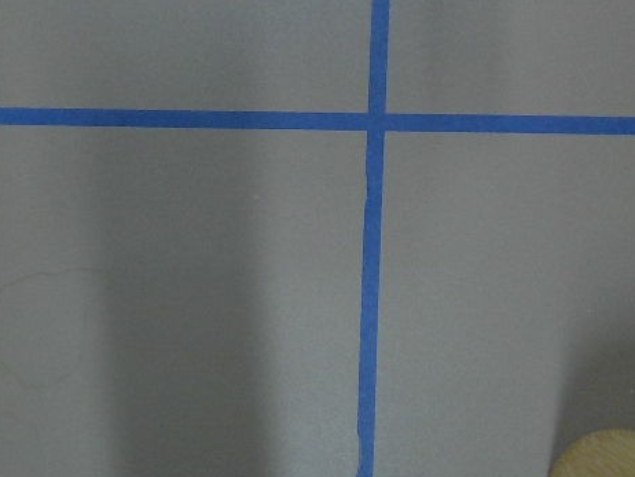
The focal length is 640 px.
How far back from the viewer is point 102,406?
1.233 ft

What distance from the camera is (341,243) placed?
366mm

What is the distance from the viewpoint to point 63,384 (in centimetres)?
37.5

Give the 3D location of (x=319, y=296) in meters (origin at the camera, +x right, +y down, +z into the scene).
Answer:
(0.001, 0.033, 0.368)

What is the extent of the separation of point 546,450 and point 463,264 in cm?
11.7

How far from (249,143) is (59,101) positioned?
114mm

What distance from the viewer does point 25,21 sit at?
36.0 cm

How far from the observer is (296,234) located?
36.6cm

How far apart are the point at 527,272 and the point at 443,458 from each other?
0.386ft

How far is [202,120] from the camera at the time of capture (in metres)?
0.361

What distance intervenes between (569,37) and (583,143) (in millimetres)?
59

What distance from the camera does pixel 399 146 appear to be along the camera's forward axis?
361mm

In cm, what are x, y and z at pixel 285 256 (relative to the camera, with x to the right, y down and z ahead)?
(-1.9, 1.0, 36.7)

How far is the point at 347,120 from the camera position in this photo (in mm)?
360

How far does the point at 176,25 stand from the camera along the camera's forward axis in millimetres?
358

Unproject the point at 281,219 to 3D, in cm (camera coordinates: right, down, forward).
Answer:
(-2.1, -1.1, 36.5)

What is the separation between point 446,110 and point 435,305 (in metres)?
0.111

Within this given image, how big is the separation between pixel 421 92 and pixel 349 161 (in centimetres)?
5.5
